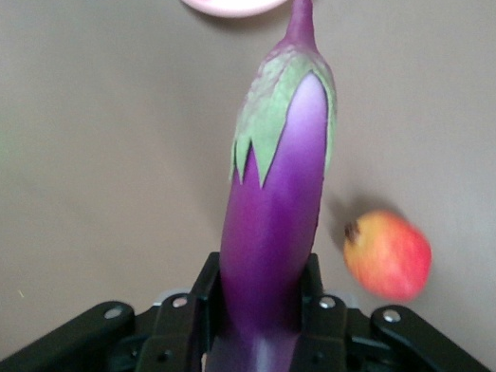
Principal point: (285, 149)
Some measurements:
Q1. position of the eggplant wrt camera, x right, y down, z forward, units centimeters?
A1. (-0.4, 1.7, 11.8)

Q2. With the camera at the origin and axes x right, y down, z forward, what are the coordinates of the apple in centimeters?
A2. (8.5, 8.9, 30.8)

